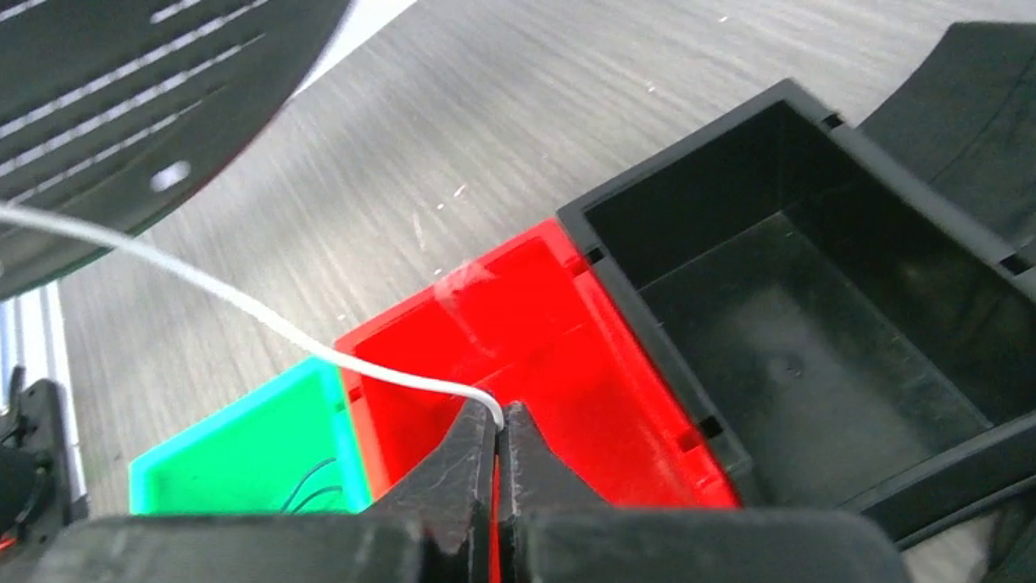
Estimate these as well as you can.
Prompt: Should the black bin located at [859, 338] go down or up in the frame in order to reach the black cloth located at [992, 124]?
Response: Up

Prompt: Tell me whether the red plastic bin located at [515, 328] is left or right of the black bin located at [859, 338] in the image.
Response: Left

Prompt: For horizontal centring in the photo, must the black cloth located at [992, 124] travel left or right?
Response: Left

Prompt: Is the black bin located at [859, 338] over 0.2 m wide?
Response: No

Prompt: To get to the red plastic bin located at [515, 328], what vertical direction in the photo does the black cloth located at [992, 124] need to move in?
Response: Down

